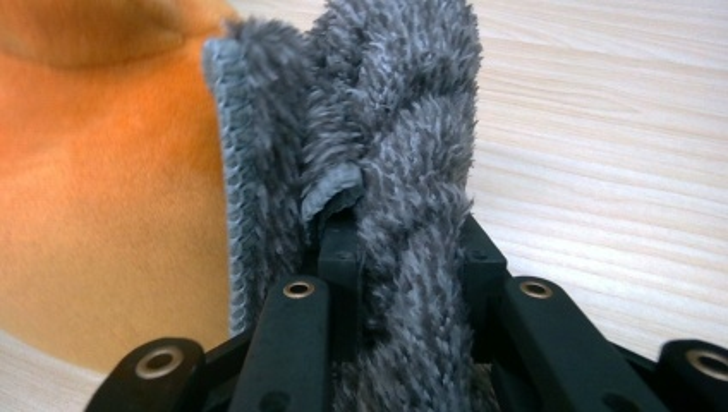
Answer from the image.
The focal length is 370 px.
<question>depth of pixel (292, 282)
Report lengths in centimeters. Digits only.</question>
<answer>7.5</answer>
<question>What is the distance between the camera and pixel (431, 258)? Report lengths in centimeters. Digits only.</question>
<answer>7.7</answer>
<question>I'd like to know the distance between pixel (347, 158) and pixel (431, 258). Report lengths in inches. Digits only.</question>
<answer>1.2</answer>
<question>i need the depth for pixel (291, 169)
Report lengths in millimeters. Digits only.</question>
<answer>91</answer>
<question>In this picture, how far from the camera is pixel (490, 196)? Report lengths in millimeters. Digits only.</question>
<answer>205</answer>
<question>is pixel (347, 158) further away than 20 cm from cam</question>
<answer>No</answer>
